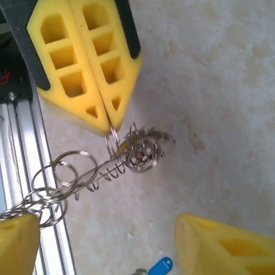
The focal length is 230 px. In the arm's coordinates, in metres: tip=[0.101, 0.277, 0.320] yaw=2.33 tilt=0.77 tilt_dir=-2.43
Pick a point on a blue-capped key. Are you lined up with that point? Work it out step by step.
Blue-capped key: at (160, 266)
Going straight down, the gripper lands at: (96, 217)
Error right in the image ≈ 0.105 m
Error up in the image ≈ -0.078 m
Image right, in the arm's axes = (cos(yaw), sin(yaw)) = (cos(2.33), sin(2.33)) = (-0.688, 0.725)
Image up, in the arm's axes = (-sin(yaw), cos(yaw)) = (-0.725, -0.688)
Move = error right × image right + error up × image up = 0.105 × (-0.688, 0.725) + (-0.078) × (-0.725, -0.688) = (-0.016, 0.130) m
New position = tip + move = (0.101, 0.277) + (-0.016, 0.130) = (0.085, 0.407) m
Length of the move = √((-0.016)² + 0.130²) = 0.131 m
Lined up (within 0.02 m)? 0.131 ≥ 0.02, so no
